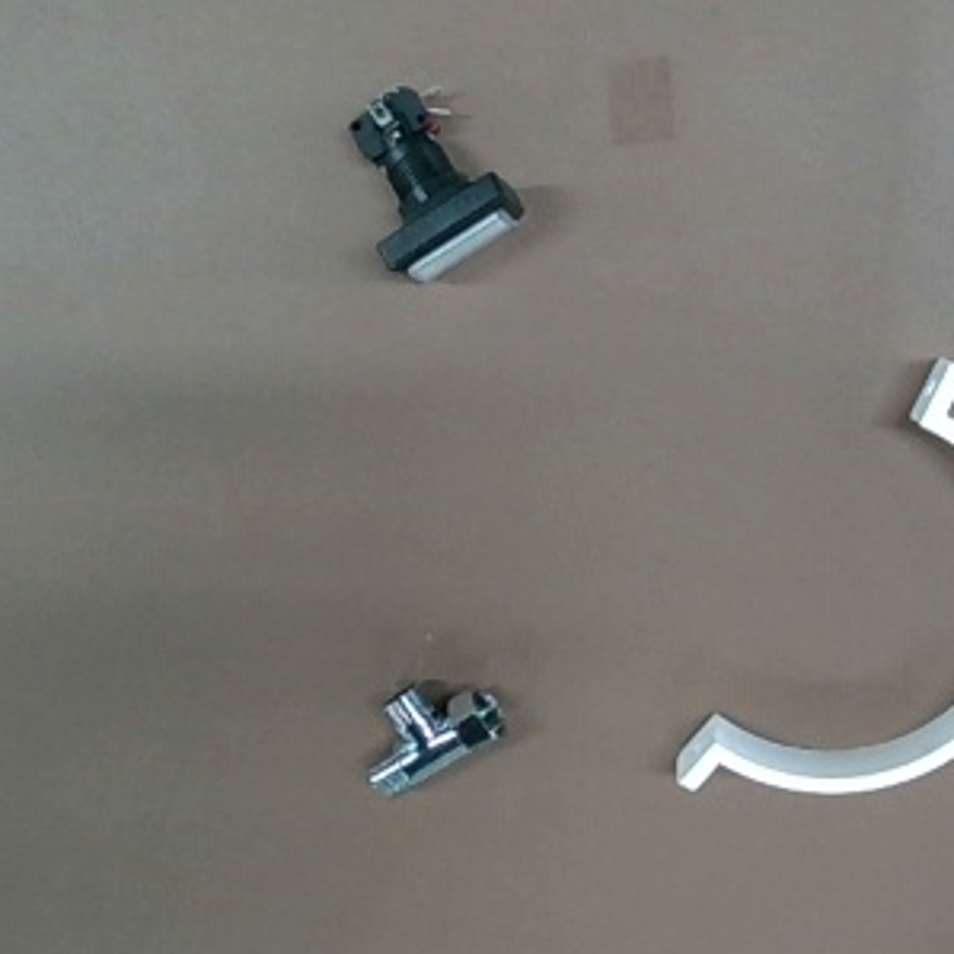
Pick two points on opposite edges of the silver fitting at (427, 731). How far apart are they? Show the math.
True size ≈ 3.6 cm
Opposite edges: (404, 690), (448, 768)
Size in pixels = √((448 - 404)² + (768 - 690)²) = 90 px
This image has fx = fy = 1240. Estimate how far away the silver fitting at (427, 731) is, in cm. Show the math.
Distance = focal length × true size / size in pixels = 1240 × 3.6 / 90 = 49.6 cm
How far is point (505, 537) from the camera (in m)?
0.495
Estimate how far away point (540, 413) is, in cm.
48.2
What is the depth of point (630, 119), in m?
0.455
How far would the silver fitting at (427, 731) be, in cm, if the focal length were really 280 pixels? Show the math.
Distance = focal length × true size / size in pixels = 280 × 3.6 / 90 = 11.2 cm
